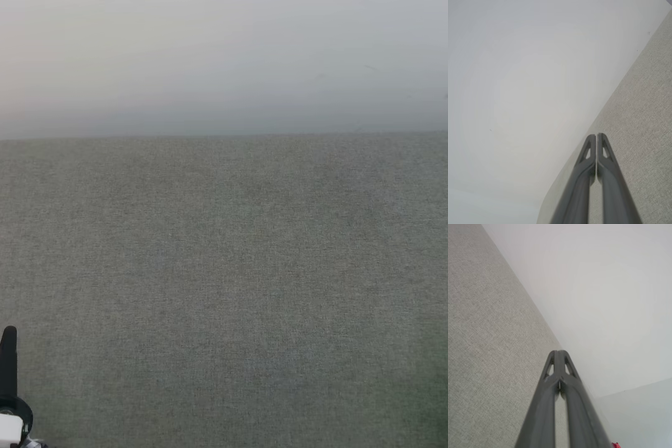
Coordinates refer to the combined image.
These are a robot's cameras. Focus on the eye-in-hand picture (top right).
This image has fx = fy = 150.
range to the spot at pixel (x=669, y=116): 17.5 cm
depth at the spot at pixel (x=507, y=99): 67.5 cm
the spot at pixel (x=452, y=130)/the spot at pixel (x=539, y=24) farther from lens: The spot at pixel (x=452, y=130)
